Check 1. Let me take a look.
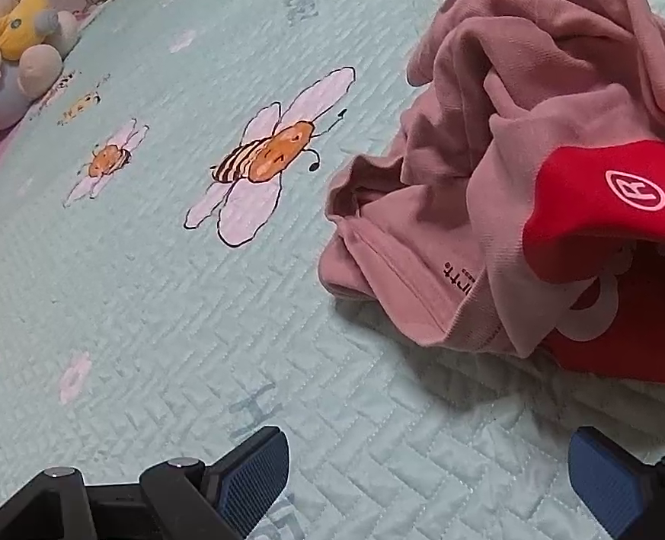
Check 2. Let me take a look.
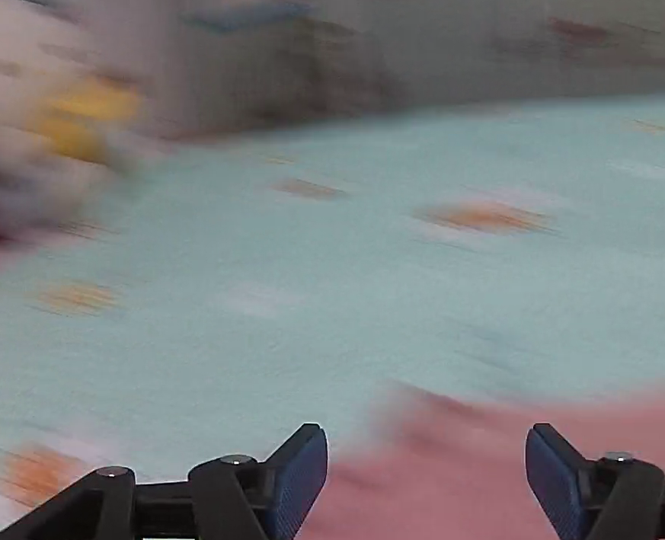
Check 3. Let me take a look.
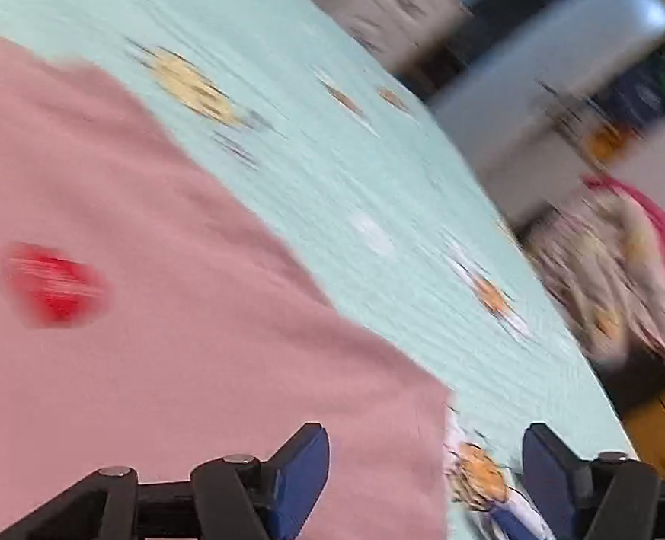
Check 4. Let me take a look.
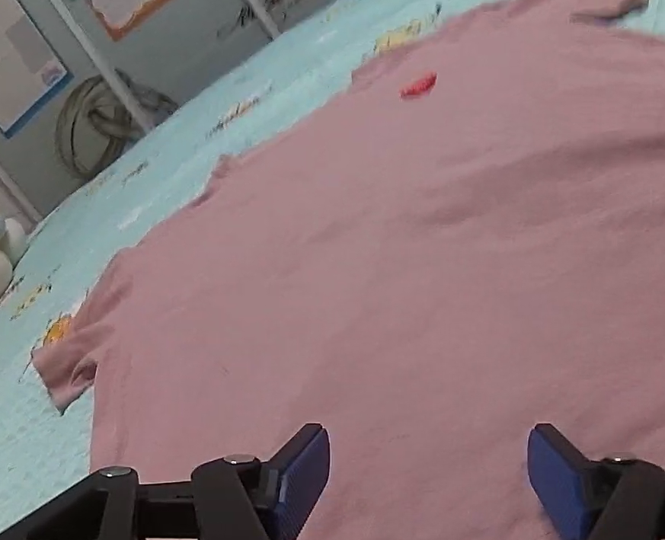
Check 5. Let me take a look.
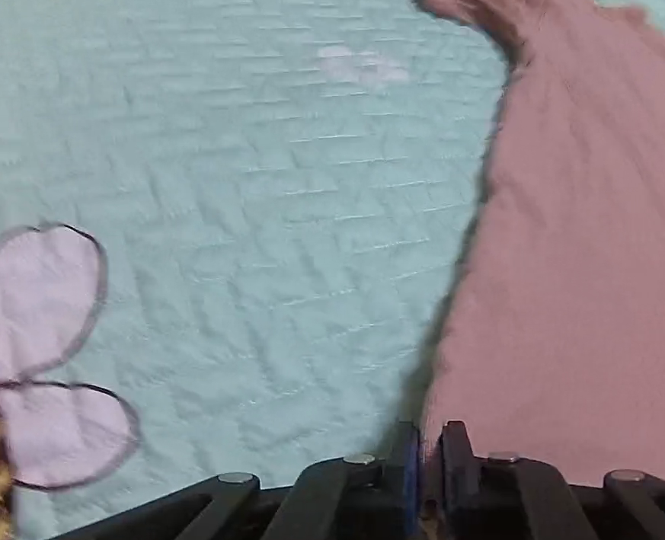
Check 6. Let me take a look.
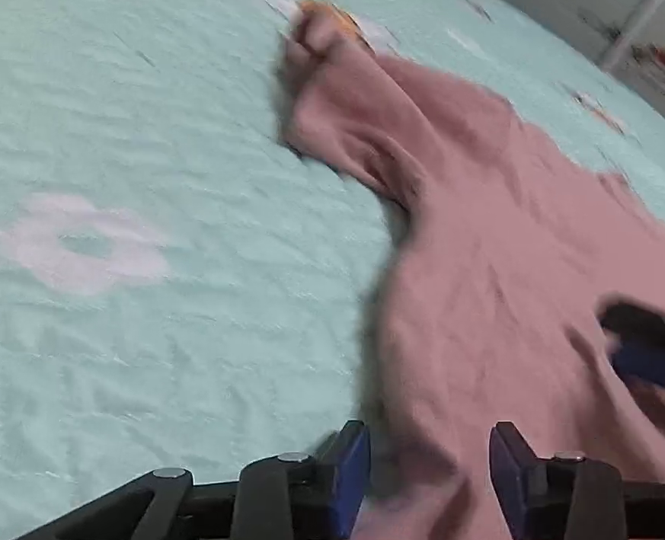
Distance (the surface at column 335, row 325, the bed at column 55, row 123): 132 mm.
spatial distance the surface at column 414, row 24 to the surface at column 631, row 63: 1878 mm.
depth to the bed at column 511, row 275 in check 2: 464 mm.
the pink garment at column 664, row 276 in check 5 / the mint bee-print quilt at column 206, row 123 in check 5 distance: 240 mm.
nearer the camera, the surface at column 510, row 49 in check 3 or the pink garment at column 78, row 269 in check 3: The pink garment at column 78, row 269 in check 3.
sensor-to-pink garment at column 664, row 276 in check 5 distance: 262 mm.
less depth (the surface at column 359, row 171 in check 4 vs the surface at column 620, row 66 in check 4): The surface at column 620, row 66 in check 4.
